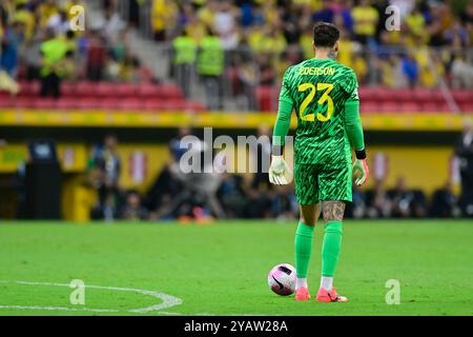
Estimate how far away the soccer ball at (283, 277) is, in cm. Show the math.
Edges: (281, 263), (281, 296)
Physical size ≈ 28.2 cm
Size in the image = 296 − 263 = 33 px
Focal length ≈ 1210 px
Depth = focal length × physical size / size in the image = 1210 × 28.2 / 33 = 1034.0 cm
